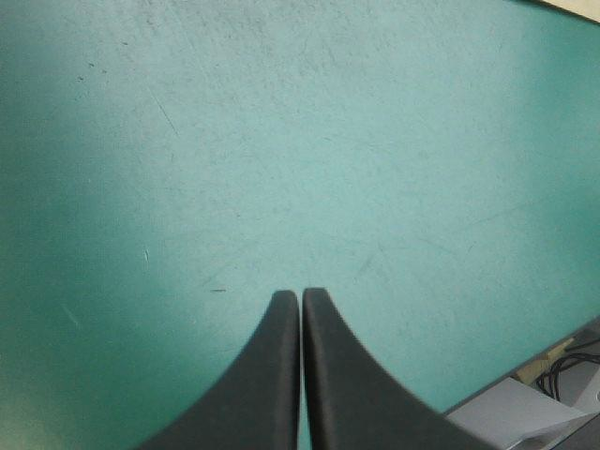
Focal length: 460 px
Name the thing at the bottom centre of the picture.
dark gripper fingers
I want to know how far the spot at (189, 49) is from the camera.
About 356 mm
From where this photo was taken, how far away is the spot at (502, 174)?
About 360 mm
What's the distance between the point at (282, 141) and the spot at (326, 51)?
About 90 mm
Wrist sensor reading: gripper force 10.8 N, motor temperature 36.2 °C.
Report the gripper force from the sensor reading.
10.8 N
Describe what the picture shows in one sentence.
A wrist or hand-held camera looks over a mostly bare, scuffed teal surface, with two dark gripper fingers at the bottom and a grey object and a dark cable beyond the surface's edge at the lower right.
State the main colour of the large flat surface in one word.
Teal
